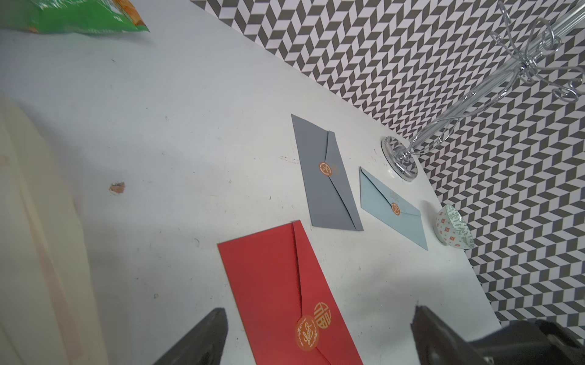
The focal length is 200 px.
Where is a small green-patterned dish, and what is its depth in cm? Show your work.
Pixel: (452, 230)
Edges: (439, 239), (465, 222)
Size in the image = sqrt((465 - 439)^2 + (239 - 222)^2) = 31 px
Real size ≈ 8.4 cm
Depth = focal length * real size / size in the image = 200 * 8.4 / 31 = 54.2 cm
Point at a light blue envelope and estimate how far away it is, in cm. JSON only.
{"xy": [376, 195], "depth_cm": 45.5}
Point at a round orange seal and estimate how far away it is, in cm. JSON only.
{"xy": [307, 330], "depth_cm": 22.6}
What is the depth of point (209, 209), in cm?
22.4
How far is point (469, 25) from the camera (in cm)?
51.5
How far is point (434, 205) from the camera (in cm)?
64.2
